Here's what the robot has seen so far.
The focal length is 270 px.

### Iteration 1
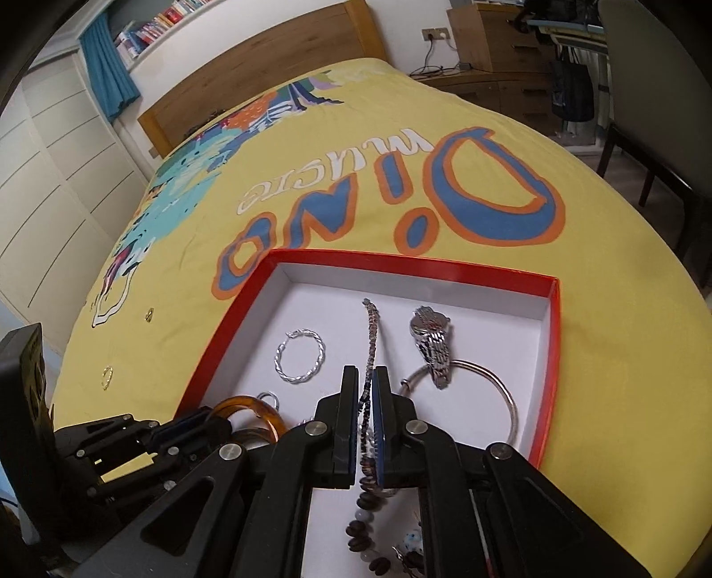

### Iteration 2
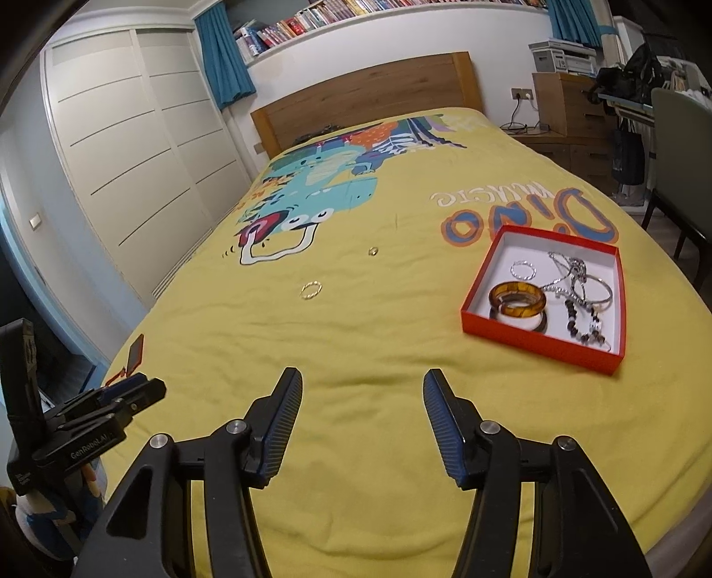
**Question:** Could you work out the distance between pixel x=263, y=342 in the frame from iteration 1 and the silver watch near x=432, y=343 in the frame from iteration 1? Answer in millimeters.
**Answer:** 127 millimeters


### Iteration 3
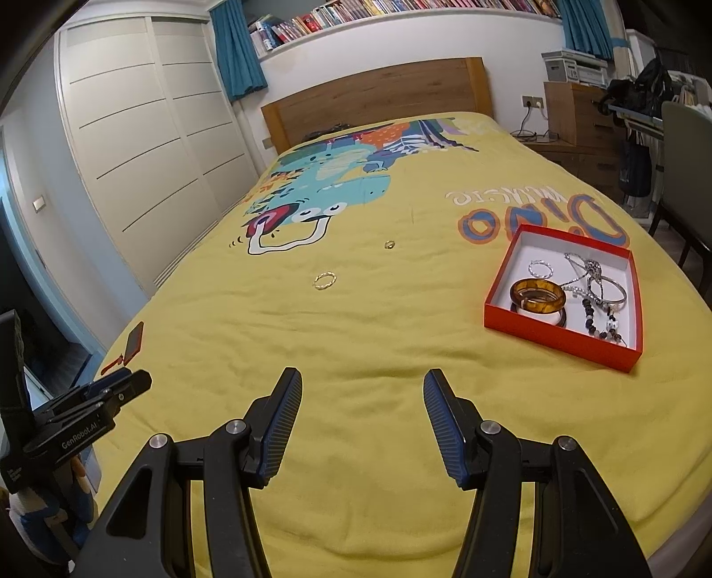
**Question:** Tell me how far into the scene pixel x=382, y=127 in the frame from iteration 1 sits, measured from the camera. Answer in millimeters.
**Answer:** 387 millimeters

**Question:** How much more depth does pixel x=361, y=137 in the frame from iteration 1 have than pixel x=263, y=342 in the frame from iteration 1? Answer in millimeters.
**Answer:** 180 millimeters

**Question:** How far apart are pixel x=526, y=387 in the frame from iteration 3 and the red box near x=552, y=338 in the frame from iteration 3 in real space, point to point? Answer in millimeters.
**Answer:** 64 millimeters

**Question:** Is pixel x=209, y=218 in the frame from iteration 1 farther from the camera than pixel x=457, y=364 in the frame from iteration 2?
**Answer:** yes

